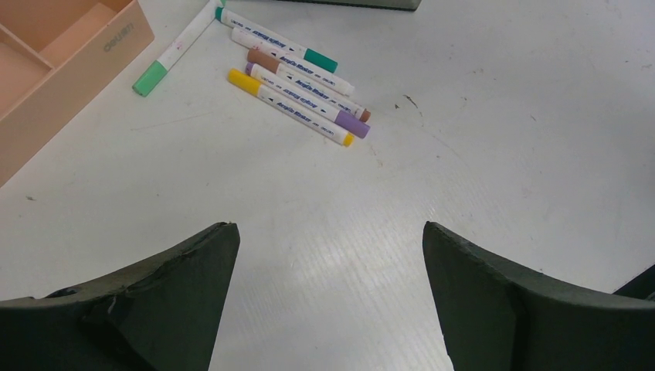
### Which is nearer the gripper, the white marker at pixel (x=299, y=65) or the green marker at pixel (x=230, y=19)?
I'd say the white marker.

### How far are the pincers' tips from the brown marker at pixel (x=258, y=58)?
I estimate 21.2 centimeters.

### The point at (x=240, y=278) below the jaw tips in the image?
Yes.

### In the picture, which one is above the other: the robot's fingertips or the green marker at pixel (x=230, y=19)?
In the picture, the green marker at pixel (x=230, y=19) is above the robot's fingertips.

